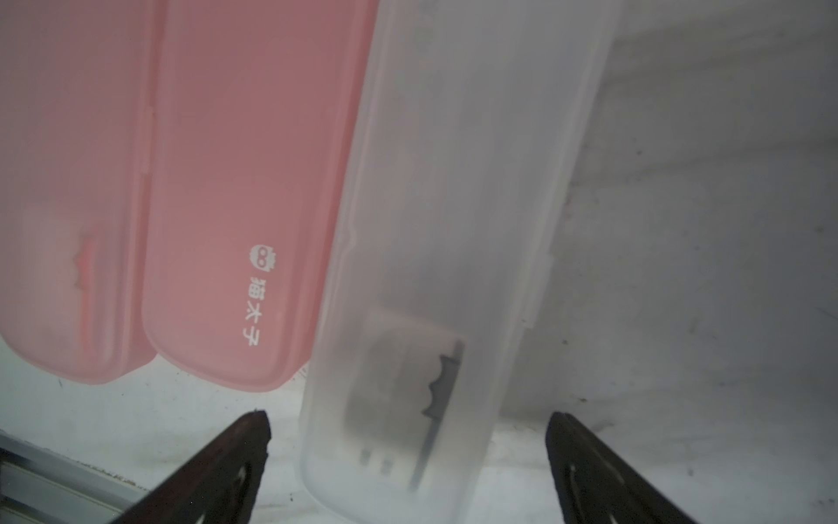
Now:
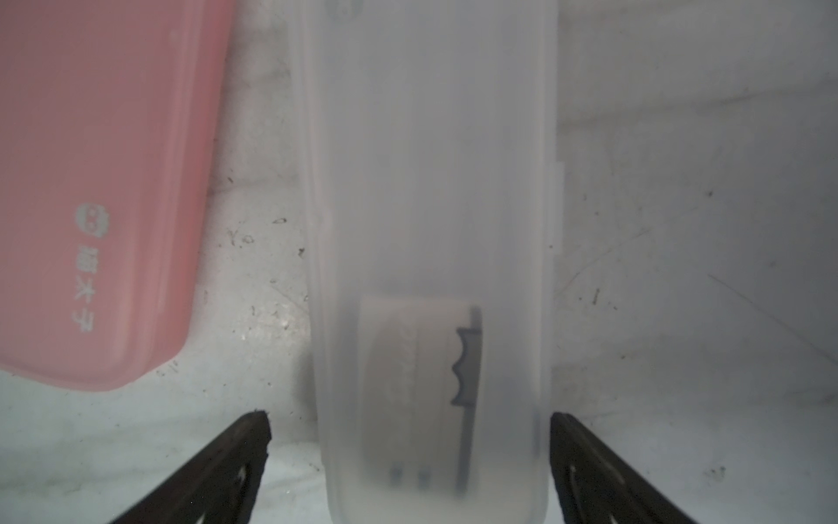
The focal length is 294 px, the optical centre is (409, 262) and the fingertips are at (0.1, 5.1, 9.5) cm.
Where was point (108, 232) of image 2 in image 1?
[274, 268]
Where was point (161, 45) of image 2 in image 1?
[321, 119]
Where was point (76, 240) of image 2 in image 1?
[249, 274]
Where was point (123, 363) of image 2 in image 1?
[277, 371]
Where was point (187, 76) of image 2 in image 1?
[339, 142]
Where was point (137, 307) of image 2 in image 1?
[291, 327]
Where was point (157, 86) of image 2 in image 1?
[316, 151]
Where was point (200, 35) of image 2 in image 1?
[350, 108]
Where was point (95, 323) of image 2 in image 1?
[260, 339]
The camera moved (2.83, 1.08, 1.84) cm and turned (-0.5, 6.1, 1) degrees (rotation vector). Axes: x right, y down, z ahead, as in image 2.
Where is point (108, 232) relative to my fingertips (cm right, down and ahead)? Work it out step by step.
Match in image 1: (274, 268)
Lens distortion: small
Corrected for the turn = (274, 268) rotated by (0.5, -6.1, -1) degrees = (234, 268)
Parallax in x = 234 - 108 = 126 px
Pixels from centre = 234 - 409 = -175 px
Depth = (focal length * move right - pixels from centre * move ahead) / parallax = (294 * 2.83 - (-175) * 1.84) / 126 = (832.02 - (-322)) / 126 = 1154.02 / 126 = 9.2 cm
Right of the camera = (x - centre x) * depth / focal length = (108 - 409) * 9.2 / 294 = -9.4 cm
Down from the camera = (y - centre y) * depth / focal length = (232 - 262) * 9.2 / 294 = -0.9 cm
Offset = (right, down, depth) - fingertips = (-9.4, -0.9, 9.2) - (0.1, 5.1, 9.5) = (-9.5, -6.0, -0.3) cm
If I closed now, would that point be between the fingertips? no
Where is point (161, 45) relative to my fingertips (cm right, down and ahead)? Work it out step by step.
Match in image 1: (321, 119)
Lens distortion: small
Corrected for the turn = (321, 119) rotated by (0.5, -6.1, -1) degrees = (282, 112)
Parallax in x = 282 - 161 = 121 px
Pixels from centre = 282 - 409 = -127 px
Depth = (focal length * move right - pixels from centre * move ahead) / parallax = (294 * 2.83 - (-127) * 1.84) / 121 = (832.02 - (-233.68)) / 121 = 1065.7 / 121 = 8.8 cm
Right of the camera ≈ -7.5 cm
Down from the camera ≈ -6.1 cm
Offset = (right, down, depth) - fingertips = (-7.5, -6.1, 8.8) - (0.1, 5.1, 9.5) = (-7.6, -11.2, -0.7) cm
If I closed now, would that point be between the fingertips? no
